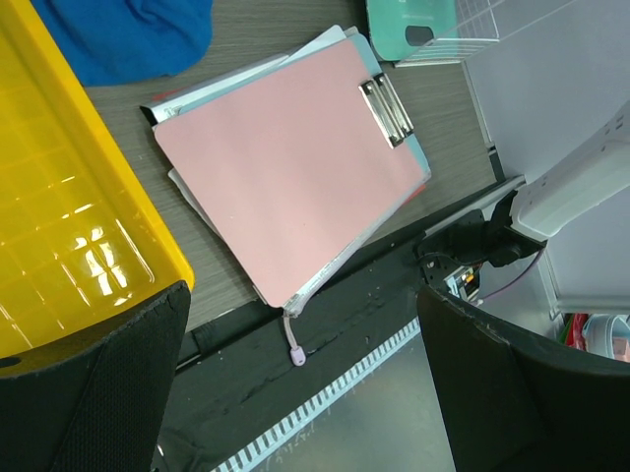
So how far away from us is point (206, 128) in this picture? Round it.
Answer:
about 39 cm
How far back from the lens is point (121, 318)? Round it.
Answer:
about 10 cm
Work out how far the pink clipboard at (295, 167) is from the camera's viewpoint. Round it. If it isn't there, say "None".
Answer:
about 45 cm
